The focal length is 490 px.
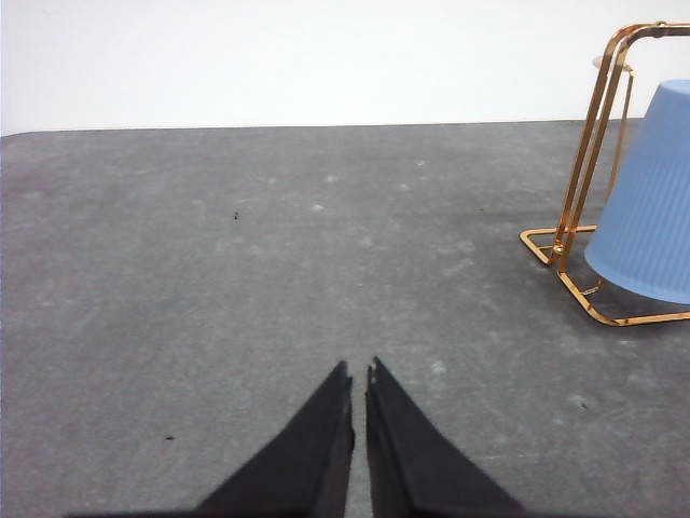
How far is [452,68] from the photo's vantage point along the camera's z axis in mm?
678

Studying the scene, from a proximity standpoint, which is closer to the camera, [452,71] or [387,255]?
[387,255]

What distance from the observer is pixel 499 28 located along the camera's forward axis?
656mm

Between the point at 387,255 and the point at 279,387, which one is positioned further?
the point at 387,255

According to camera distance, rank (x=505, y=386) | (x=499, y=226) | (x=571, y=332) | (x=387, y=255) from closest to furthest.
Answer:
(x=505, y=386), (x=571, y=332), (x=387, y=255), (x=499, y=226)

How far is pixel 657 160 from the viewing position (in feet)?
0.857

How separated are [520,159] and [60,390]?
52.2 centimetres

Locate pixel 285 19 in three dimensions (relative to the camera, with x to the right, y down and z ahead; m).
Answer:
(-0.095, -0.307, 0.634)

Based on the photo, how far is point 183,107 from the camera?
680mm

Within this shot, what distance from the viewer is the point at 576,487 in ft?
0.745

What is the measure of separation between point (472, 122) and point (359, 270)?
0.434 metres

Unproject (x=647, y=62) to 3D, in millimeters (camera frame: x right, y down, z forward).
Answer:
(397, -270, 678)

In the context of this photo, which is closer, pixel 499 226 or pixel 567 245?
pixel 567 245

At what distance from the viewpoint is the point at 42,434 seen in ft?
0.817

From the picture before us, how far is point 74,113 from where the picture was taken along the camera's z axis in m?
0.672

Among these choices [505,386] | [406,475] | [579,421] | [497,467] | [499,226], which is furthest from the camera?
[499,226]

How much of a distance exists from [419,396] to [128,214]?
33.5 centimetres

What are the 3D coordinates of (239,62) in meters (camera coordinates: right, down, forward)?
(-0.159, -0.261, 0.656)

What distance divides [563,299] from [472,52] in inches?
17.46

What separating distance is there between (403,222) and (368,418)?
35.1 cm

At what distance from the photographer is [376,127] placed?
0.709 metres

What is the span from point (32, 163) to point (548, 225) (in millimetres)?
574

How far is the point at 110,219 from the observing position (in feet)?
1.485
